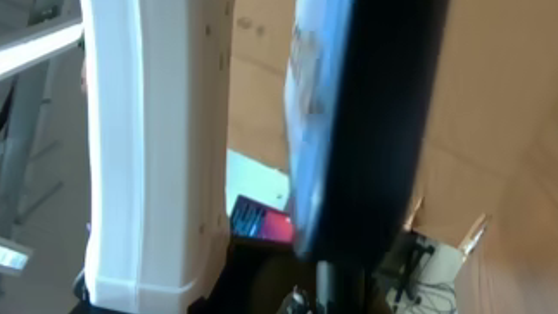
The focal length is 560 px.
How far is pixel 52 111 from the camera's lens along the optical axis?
14.729ft

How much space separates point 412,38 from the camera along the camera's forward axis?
4.3 centimetres

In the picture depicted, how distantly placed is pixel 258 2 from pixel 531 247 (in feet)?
1.688

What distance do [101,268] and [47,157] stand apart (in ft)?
15.263

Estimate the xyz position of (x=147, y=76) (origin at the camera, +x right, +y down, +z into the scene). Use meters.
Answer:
(-0.054, -0.034, 0.240)

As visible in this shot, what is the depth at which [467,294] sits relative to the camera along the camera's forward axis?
82.8 cm

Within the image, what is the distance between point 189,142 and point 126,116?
2.8cm

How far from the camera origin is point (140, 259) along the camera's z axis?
0.907ft

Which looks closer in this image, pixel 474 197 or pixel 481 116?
pixel 481 116

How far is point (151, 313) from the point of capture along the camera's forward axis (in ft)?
0.932

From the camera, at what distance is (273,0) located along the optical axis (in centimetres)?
82.6

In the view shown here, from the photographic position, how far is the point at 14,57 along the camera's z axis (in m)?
3.542

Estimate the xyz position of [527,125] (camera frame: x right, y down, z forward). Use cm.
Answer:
(38.0, -4.8, 81.4)

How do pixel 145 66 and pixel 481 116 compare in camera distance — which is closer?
pixel 145 66

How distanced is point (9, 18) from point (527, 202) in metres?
3.995

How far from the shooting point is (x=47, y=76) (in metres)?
4.386

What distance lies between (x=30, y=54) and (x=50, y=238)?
1.799 metres

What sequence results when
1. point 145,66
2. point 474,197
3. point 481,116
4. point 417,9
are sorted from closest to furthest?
point 417,9 < point 145,66 < point 481,116 < point 474,197

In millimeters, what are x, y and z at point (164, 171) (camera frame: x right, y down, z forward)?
(-49, 6, 257)

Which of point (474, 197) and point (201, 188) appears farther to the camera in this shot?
point (474, 197)

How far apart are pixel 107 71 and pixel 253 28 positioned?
2.080 feet

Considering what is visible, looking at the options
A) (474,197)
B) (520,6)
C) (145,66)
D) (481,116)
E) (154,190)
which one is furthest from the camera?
(474,197)

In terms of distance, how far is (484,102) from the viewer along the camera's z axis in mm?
817
